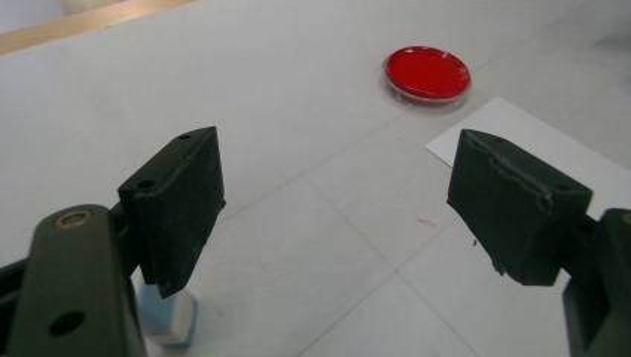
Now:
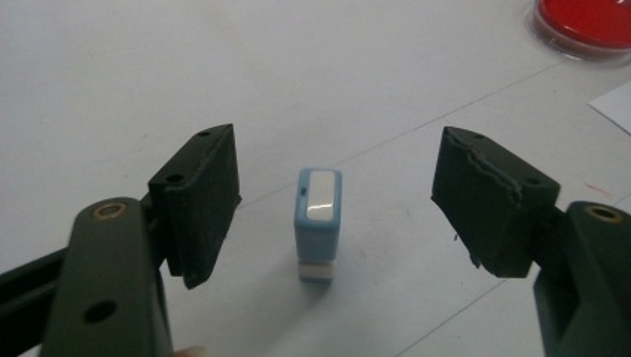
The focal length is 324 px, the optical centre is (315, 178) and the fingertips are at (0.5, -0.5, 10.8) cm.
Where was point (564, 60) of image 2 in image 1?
[408, 110]
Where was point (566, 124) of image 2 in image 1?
[405, 167]
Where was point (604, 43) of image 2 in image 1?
[438, 95]
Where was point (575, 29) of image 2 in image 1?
[413, 86]
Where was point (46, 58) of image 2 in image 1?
out of view
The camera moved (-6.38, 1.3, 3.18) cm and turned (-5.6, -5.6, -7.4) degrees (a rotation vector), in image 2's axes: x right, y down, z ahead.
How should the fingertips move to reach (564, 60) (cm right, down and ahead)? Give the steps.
Same point in image 1: (408, 110)
Lens distortion: small
Without the rotation = (408, 110) rotated by (5.6, 5.6, 7.4) degrees = (457, 89)
Disparity in x = 457 - 564 = -107 px
Pixels from centre = 457 - 315 = 142 px
Depth = (focal length · move right - pixels from centre · move ahead) / disparity = (324 · (-6.38) - 142 · 3.18) / (-107) = (-2067.12 - 451.56) / (-107) = -2518.68 / (-107) = 23.5 cm
Right of the camera ≈ 18.3 cm
Down from the camera ≈ -8.7 cm
Offset = (right, down, depth) - fingertips = (18.3, -8.7, 23.5) - (0.5, -0.5, 10.8) = (17.8, -8.2, 12.7) cm
Would closing now pinch that exact spot? no
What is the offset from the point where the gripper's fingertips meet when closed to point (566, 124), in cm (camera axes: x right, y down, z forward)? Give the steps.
Same point in image 1: (405, 167)
Lens distortion: small
Without the rotation = (405, 167) rotated by (5.6, 5.6, 7.4) degrees = (444, 149)
Disparity in x = 444 - 566 = -122 px
Pixels from centre = 444 - 315 = 129 px
Depth = (focal length · move right - pixels from centre · move ahead) / disparity = (324 · (-6.38) - 129 · 3.18) / (-122) = (-2067.12 - 410.22) / (-122) = -2477.34 / (-122) = 20.3 cm
Right of the camera ≈ 15.9 cm
Down from the camera ≈ -3.5 cm
Offset = (right, down, depth) - fingertips = (15.9, -3.5, 20.3) - (0.5, -0.5, 10.8) = (15.4, -3.0, 9.5) cm
Would closing now pinch that exact spot? no
